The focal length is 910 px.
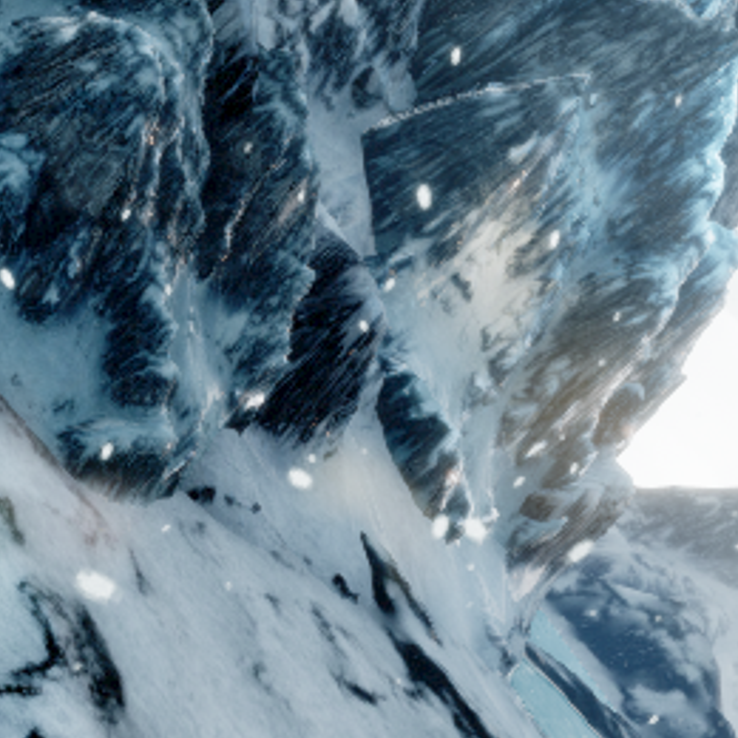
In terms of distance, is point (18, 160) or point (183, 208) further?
point (183, 208)

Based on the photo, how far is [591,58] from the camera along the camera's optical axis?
25718 millimetres

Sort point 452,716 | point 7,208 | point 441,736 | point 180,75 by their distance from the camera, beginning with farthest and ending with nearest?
point 452,716 > point 441,736 > point 180,75 > point 7,208

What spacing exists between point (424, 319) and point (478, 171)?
348 cm

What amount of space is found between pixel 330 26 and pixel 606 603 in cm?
4170

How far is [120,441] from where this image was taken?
28.4ft

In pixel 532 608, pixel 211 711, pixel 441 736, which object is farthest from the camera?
pixel 532 608

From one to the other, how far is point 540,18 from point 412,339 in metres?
9.88

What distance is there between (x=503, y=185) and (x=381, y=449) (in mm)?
7401

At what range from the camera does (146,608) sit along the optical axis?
7694 millimetres

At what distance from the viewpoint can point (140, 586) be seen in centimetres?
795

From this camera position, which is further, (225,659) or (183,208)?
(183,208)

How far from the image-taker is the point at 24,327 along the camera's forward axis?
8.47 metres

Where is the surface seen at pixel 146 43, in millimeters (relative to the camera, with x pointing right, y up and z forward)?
(-2233, 3116, 9194)

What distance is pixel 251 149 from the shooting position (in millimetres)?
11729

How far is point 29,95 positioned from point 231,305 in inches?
162

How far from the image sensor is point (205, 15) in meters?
10.3

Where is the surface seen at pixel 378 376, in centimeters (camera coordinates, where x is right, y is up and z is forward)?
(10, -24, 1871)

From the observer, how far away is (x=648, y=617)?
174ft

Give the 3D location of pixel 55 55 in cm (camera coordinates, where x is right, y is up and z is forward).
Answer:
(-308, 299, 896)

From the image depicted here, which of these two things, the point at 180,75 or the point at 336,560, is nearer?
the point at 180,75

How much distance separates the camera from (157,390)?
30.6ft

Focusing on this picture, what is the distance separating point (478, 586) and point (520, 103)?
36.3 feet
